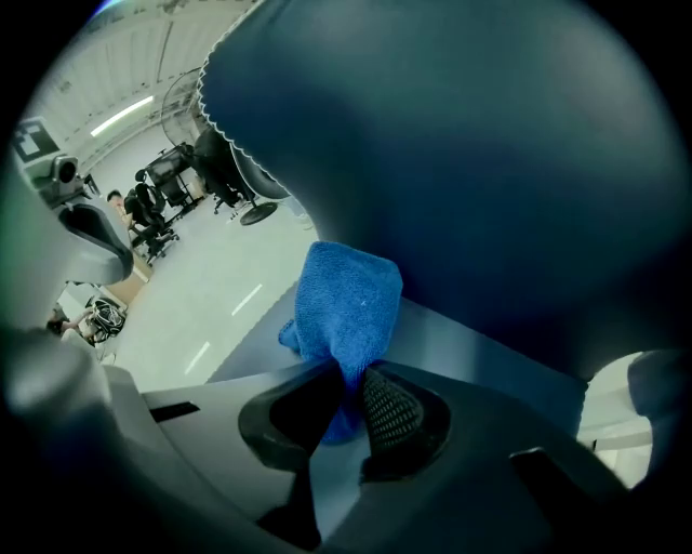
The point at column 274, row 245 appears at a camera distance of 104.3 centimetres.
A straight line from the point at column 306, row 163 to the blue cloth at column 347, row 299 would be 10.5 centimetres long.
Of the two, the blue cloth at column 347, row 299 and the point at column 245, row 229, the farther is the point at column 245, row 229.
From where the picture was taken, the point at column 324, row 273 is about 11.7 centimetres away.
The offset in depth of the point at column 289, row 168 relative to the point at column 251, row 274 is -78.3 centimetres.
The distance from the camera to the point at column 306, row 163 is 10.6 centimetres.
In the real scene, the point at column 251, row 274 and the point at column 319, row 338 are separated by 97.2 centimetres, point to point.
